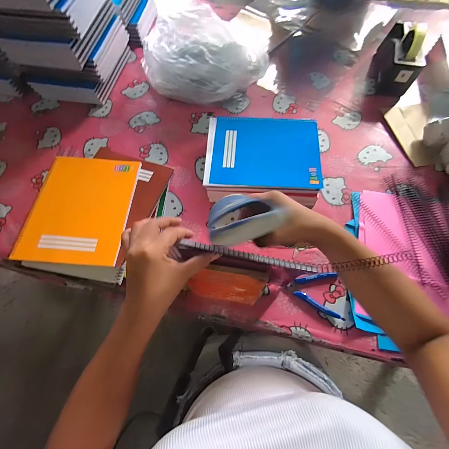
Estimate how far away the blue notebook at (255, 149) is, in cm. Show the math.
Opposite edges: (206, 153), (320, 158)
Real size ≈ 27.1 cm
Apparent size = sqrt((320 - 206)^2 + (158 - 153)^2) = 114 px
Focal length ≈ 230 px
Depth = focal length * real size / apparent size = 230 * 27.1 / 114 = 54.7 cm
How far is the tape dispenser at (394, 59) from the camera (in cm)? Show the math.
Opposite edges: (424, 23), (376, 94)
Real size ≈ 24.9 cm
Apparent size = sqrt((424 - 376)^2 + (94 - 23)^2) = 86 px
Depth = focal length * real size / apparent size = 230 * 24.9 / 86 = 66.6 cm
